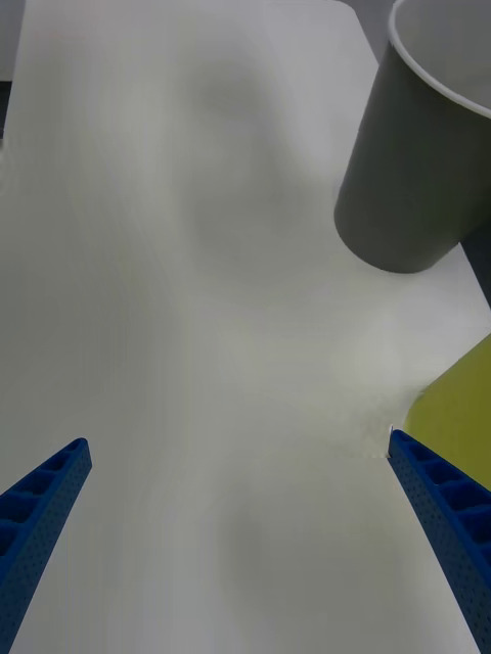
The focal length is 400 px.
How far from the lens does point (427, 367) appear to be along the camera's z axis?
1.487 feet

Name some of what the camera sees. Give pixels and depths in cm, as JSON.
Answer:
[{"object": "green bin", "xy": [460, 399], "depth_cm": 31.8}, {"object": "gray bin", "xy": [419, 174], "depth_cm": 36.7}]

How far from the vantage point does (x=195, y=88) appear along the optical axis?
625 mm

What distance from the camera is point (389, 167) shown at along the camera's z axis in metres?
0.386

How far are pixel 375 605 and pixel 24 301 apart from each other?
1.451 ft

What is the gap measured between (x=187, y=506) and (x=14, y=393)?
193mm

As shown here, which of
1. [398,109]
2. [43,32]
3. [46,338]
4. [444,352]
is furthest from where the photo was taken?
[43,32]

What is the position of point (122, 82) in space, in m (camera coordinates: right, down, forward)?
(-0.181, -0.379, 0.606)

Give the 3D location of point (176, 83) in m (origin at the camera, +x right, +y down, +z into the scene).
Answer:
(-0.102, -0.388, 0.625)

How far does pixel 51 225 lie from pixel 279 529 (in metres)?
0.411

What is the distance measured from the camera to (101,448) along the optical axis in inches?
14.56

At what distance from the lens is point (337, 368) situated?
1.447 feet

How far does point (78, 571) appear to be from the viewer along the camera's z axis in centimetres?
32.4

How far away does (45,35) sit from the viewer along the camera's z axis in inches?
24.51

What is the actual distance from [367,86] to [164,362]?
600 millimetres

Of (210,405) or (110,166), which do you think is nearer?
(210,405)

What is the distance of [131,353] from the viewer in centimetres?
41.7
